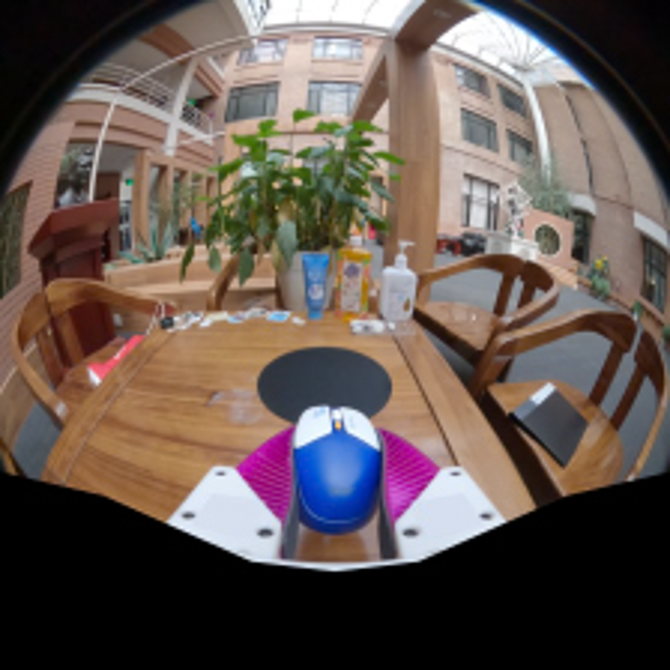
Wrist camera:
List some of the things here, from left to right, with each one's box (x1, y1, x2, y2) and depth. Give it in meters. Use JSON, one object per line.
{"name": "green potted plant", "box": [203, 120, 404, 308], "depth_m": 0.879}
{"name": "wooden chair", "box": [206, 254, 284, 311], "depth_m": 0.993}
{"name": "black round mat", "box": [257, 347, 392, 422], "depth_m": 0.403}
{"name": "blue tube", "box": [302, 251, 329, 320], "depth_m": 0.596}
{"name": "yellow bottle", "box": [335, 233, 371, 320], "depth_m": 0.584}
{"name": "white pump bottle", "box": [380, 239, 416, 323], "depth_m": 0.611}
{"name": "wooden chair", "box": [413, 254, 559, 365], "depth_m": 1.022}
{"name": "white statue", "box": [502, 182, 532, 239], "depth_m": 4.358}

